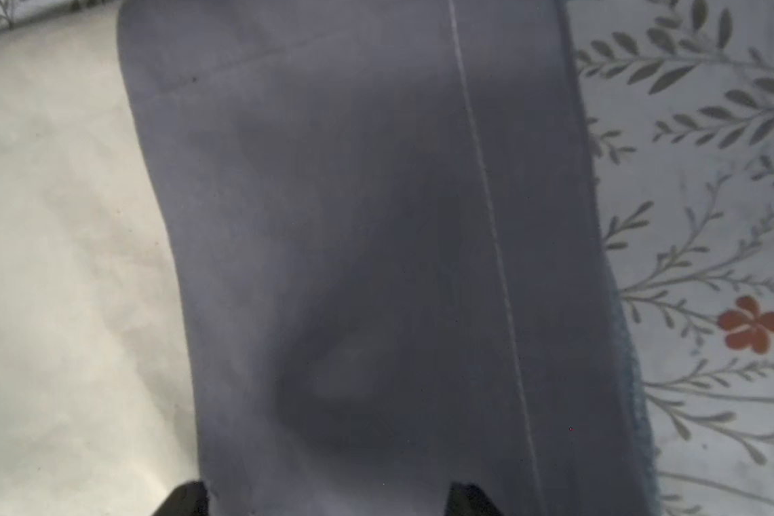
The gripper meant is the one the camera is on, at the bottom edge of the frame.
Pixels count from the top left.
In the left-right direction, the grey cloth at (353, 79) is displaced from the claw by 0.3 cm right.
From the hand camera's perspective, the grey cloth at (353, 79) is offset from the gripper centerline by 7.4 cm up.
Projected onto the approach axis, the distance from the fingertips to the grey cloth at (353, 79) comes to 4.5 cm.
